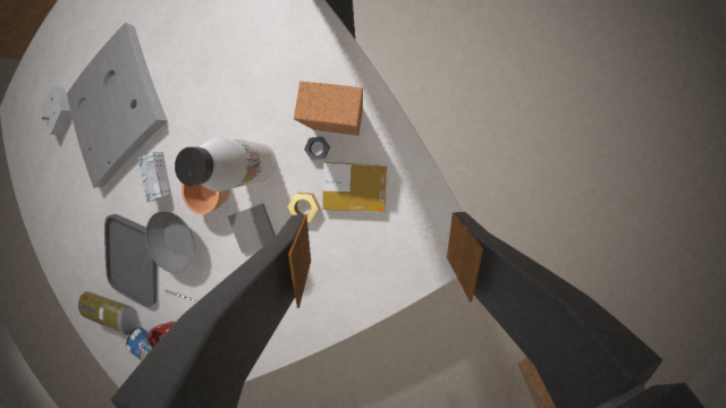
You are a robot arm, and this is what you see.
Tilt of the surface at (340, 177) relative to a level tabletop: 0 deg
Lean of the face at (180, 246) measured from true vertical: 90 deg
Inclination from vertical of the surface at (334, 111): 90 deg
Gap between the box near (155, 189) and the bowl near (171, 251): 18 mm
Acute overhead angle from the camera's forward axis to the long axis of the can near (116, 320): 88 deg
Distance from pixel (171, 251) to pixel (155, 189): 92 mm
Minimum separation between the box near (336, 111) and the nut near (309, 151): 7 mm
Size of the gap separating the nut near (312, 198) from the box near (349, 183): 5 mm
